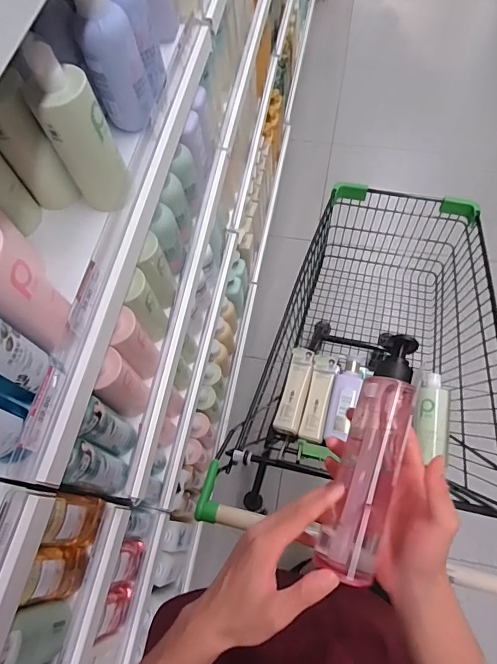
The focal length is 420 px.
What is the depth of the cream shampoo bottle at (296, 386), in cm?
110.4
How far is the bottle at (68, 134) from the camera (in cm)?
58.8
